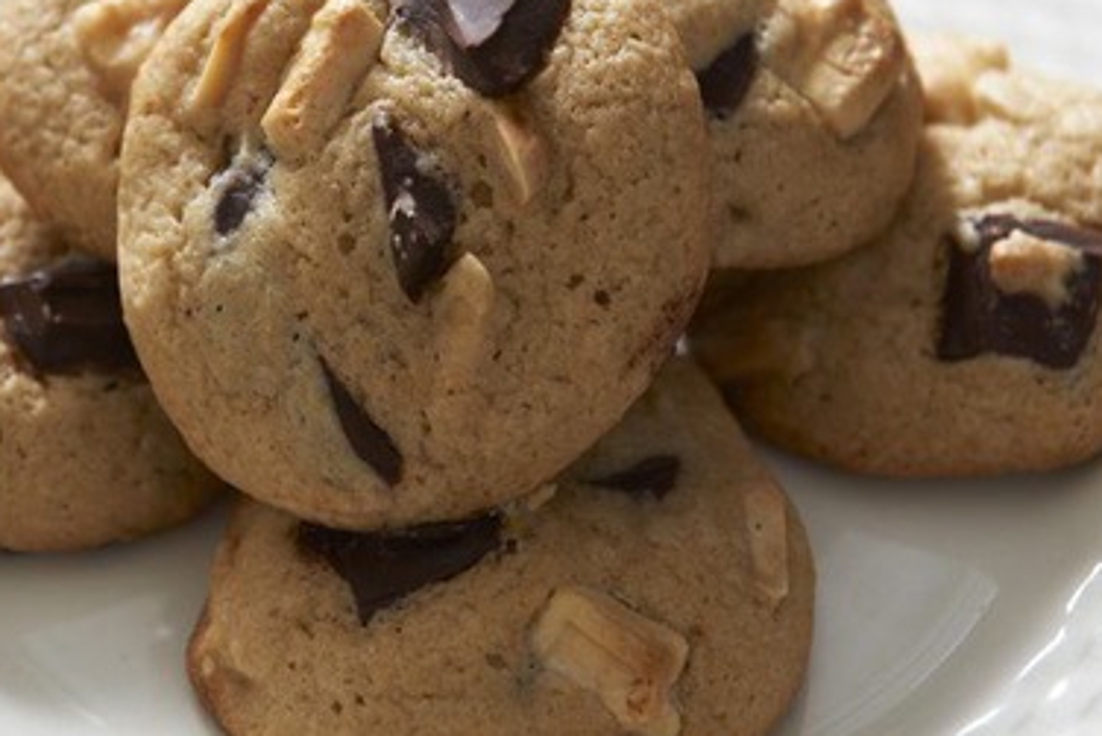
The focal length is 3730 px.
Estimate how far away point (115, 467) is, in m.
0.385
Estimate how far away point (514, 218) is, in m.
0.357
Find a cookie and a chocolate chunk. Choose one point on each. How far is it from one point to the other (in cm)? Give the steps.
Cookie: pixel (408, 203), depth ≈ 35.4 cm
Chocolate chunk: pixel (400, 555), depth ≈ 36.3 cm
Offset in the image plane ≈ 3.4 cm
Depth offset = 36.3 - 35.4 = 0.9 cm
Total distance = √(offset in the image plane² + depth offset²) = √(3.4² + 0.9²) = 3.5 cm
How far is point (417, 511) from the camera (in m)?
0.359
